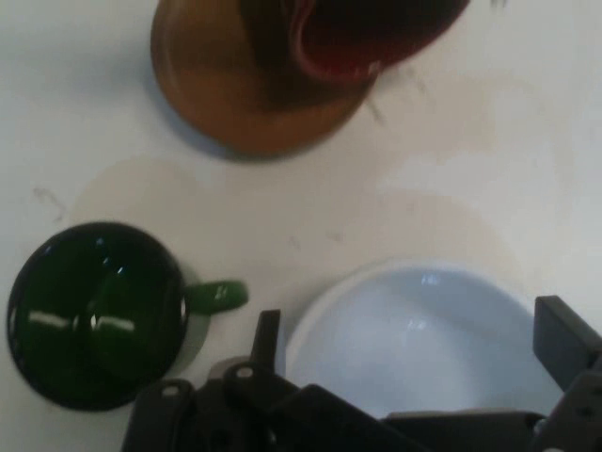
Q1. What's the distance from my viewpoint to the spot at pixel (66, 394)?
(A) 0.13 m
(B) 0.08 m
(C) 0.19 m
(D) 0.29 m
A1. (D)

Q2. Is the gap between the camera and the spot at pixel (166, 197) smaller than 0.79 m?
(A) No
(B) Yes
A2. (B)

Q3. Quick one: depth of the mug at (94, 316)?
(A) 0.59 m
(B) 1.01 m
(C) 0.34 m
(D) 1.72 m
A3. (C)

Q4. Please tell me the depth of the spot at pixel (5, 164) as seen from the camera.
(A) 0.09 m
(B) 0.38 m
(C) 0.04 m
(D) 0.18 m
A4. (B)

